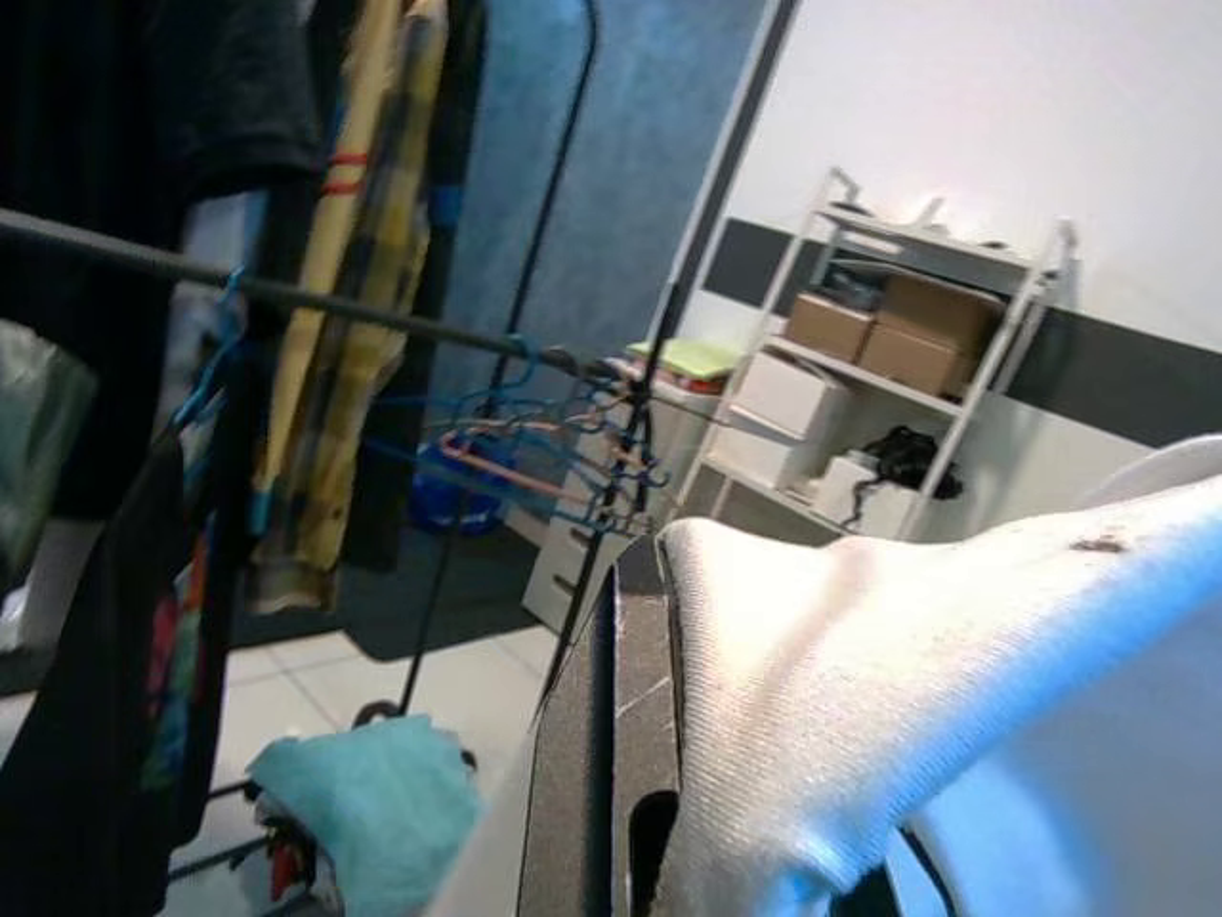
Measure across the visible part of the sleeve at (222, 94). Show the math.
Physical size ≈ 12.0 cm
Edge pixels: (151, 106), (310, 81)
Apparent size = √((310 - 151)² + (106 - 81)²) = 161 px
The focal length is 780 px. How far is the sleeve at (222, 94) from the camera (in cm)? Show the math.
Distance = focal length · physical size / apparent size = 780 · 12.0 / 161 = 58.1 cm
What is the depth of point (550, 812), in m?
0.068
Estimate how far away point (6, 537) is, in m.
0.552
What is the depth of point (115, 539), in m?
0.544
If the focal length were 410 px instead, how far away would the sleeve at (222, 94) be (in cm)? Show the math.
Distance = focal length · physical size / apparent size = 410 · 12.0 / 161 = 30.6 cm
